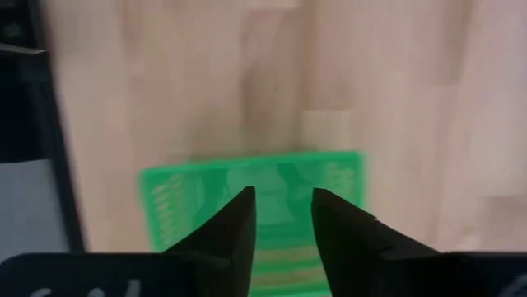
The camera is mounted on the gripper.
forward reach from the gripper tips to the green basket located at (187, 190) (m) = 0.114
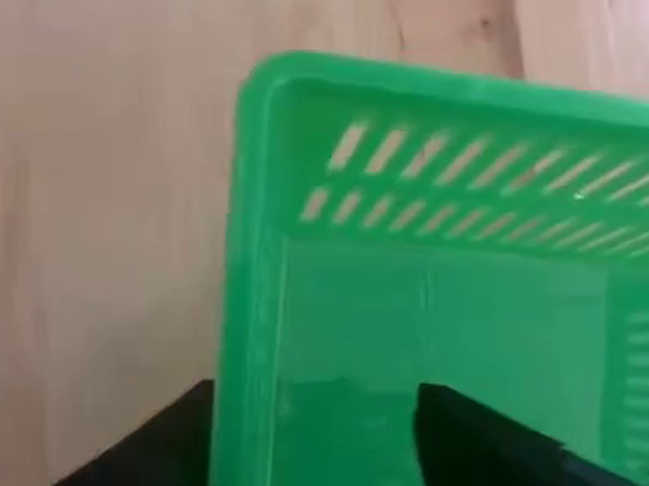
forward reach from the gripper tips to the green basket located at (533, 244) (m) = 0.033
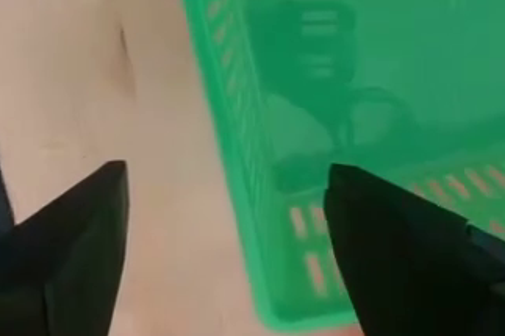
forward reach from the gripper tips to the green basket located at (436, 10) (m) = 0.077
